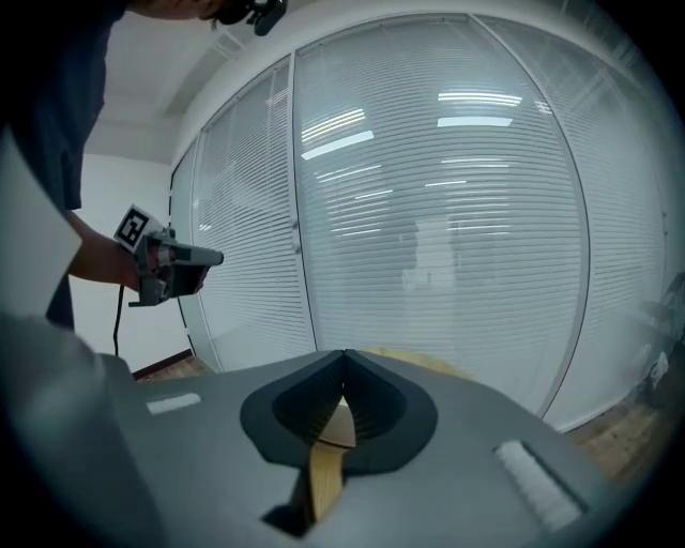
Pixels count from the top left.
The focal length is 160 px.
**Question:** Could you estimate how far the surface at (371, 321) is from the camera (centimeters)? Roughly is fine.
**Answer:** The depth is 57 centimeters.

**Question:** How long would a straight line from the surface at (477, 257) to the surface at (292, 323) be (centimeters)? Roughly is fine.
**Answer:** Roughly 77 centimeters.

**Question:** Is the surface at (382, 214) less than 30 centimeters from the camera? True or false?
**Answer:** false

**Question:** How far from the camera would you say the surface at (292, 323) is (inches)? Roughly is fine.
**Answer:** I'd say 28 inches.

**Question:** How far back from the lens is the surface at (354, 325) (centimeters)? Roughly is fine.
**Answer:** 60 centimeters or so.

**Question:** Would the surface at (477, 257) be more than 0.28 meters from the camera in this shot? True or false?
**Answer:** true

